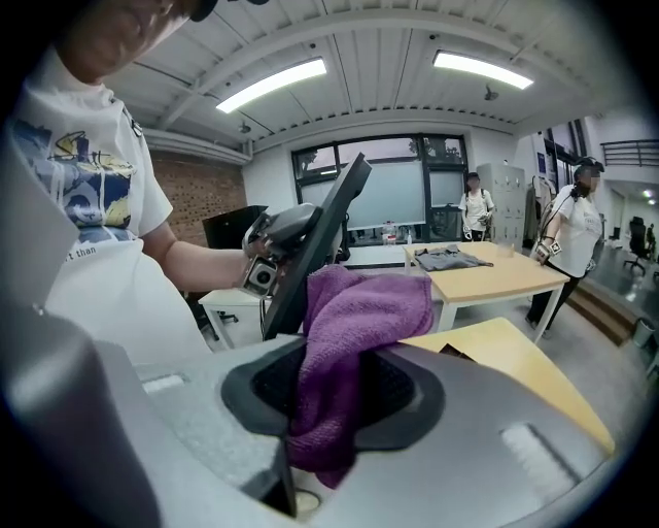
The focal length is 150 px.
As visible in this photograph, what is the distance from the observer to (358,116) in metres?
2.031

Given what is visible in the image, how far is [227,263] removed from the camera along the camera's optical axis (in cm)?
25.0

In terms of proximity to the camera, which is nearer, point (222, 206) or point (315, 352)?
point (315, 352)

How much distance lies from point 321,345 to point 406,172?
10.729ft

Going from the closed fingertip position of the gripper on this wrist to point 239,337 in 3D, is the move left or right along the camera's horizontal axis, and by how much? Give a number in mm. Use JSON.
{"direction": "left", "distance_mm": 1039}

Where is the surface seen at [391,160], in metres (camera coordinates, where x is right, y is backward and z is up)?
(1.031, -2.524, 1.866)

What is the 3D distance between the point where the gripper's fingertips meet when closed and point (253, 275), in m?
0.126

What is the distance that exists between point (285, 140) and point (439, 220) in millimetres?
3290

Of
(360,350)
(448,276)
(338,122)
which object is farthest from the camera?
(338,122)

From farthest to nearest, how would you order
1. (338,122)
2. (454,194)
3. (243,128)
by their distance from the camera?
(454,194) → (338,122) → (243,128)

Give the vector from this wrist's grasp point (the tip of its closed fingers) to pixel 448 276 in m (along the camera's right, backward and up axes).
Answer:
(0.614, -0.633, -0.033)

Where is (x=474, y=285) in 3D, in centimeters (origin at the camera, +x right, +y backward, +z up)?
(67.7, -61.7, -11.8)

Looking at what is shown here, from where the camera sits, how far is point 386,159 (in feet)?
8.312

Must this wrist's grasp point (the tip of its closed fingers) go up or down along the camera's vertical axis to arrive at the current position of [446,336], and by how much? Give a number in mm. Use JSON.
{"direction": "down", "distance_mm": 195}

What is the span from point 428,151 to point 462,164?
2.455 feet

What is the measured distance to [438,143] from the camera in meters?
2.245

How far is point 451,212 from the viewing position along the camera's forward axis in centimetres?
264.5

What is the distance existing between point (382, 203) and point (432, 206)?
101.6cm

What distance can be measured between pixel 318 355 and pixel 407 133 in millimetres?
3555

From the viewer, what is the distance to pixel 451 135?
2.114 meters

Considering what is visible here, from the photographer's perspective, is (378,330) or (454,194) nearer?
(378,330)

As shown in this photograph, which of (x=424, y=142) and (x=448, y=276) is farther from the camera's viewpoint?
(x=424, y=142)

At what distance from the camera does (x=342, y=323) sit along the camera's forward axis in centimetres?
8.3

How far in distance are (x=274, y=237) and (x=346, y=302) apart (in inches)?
4.80

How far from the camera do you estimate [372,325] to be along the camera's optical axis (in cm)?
7.9

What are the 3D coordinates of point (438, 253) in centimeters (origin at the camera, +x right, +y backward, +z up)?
(75.6, -104.2, 5.8)

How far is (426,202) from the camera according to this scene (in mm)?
2660
